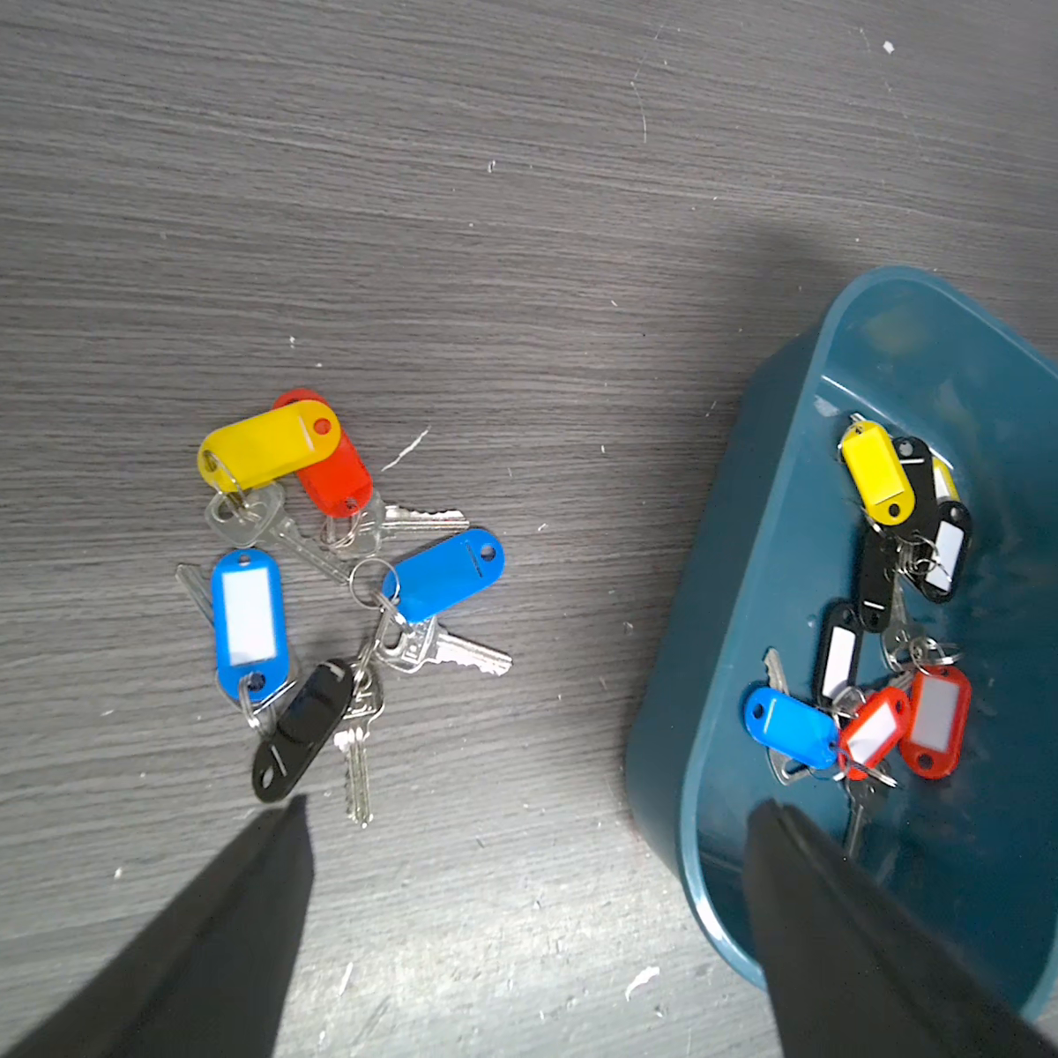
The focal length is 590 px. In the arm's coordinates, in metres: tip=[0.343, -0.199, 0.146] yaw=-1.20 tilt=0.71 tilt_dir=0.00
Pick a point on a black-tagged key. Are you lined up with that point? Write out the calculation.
Black-tagged key: pixel (310, 718)
Going straight down, the gripper lands at: (409, 724)
Error right in the image ≈ -0.035 m
Error up in the image ≈ 0.005 m
Image right, in the arm's axes = (cos(yaw), sin(yaw)) = (cos(-1.20), sin(-1.20)) = (0.362, -0.932)
Image up, in the arm's axes = (-sin(yaw), cos(yaw)) = (0.932, 0.362)
Move = error right × image right + error up × image up = -0.035 × (0.362, -0.932) + 0.005 × (0.932, 0.362) = (-0.008, 0.034) m
New position = tip + move = (0.343, -0.199) + (-0.008, 0.034) = (0.335, -0.165) m
Distance to move = √((-0.008)² + 0.034²) = 0.035 m
Lined up (within 0.02 m)? 0.035 ≥ 0.02, so no
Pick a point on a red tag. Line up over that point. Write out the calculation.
Red tag: pixel (939, 696)
Going straight down, the gripper lands at: (409, 724)
Error right in the image ≈ 0.232 m
Error up in the image ≈ 0.003 m
Image right, in the arm's axes = (cos(yaw), sin(yaw)) = (cos(-1.20), sin(-1.20)) = (0.362, -0.932)
Image up, in the arm's axes = (-sin(yaw), cos(yaw)) = (0.932, 0.362)
Move = error right × image right + error up × image up = 0.232 × (0.362, -0.932) + 0.003 × (0.932, 0.362) = (0.087, -0.215) m
New position = tip + move = (0.343, -0.199) + (0.087, -0.215) = (0.430, -0.414) m
Distance to move = √(0.087² + (-0.215)²) = 0.232 m
Already lined up (within 0.02 m)? 0.232 ≥ 0.02, so no
